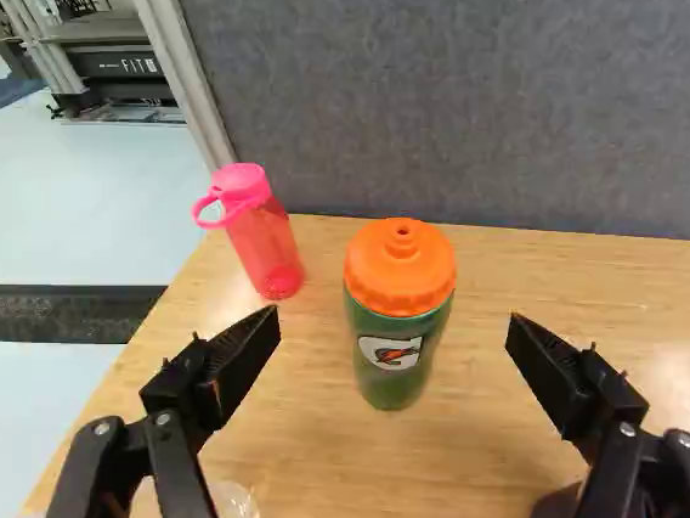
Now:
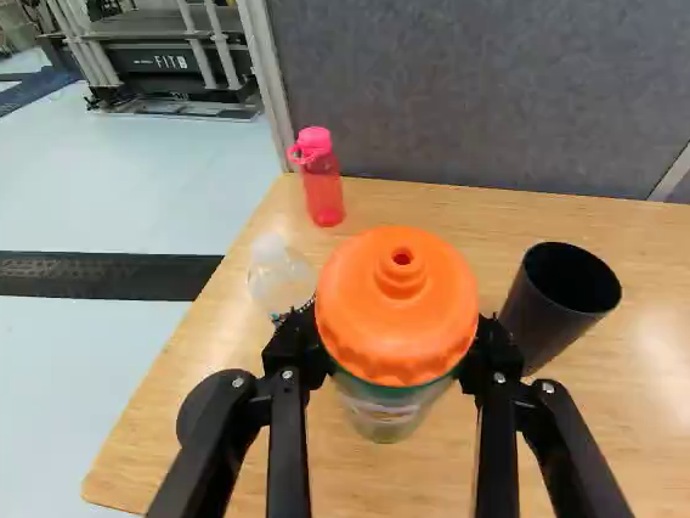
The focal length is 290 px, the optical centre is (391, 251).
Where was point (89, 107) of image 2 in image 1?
[53, 116]
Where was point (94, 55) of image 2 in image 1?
[54, 59]
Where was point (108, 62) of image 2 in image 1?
[71, 67]
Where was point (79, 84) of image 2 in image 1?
[43, 91]
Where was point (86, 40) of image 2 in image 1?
[46, 44]
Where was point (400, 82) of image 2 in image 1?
[378, 89]
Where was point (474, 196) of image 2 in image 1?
[483, 241]
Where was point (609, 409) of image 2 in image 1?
out of view
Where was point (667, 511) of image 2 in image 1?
out of view
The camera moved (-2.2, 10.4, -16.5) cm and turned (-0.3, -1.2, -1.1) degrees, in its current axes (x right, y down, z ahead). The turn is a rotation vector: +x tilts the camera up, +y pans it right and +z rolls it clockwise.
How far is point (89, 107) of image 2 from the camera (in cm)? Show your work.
Match in image 1: (53, 116)
Lens distortion: too large to triangulate
Estimated depth ≈ 251.2 cm
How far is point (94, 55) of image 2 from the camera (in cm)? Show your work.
Match in image 1: (54, 59)
Lens distortion: too large to triangulate
Estimated depth ≈ 210.7 cm
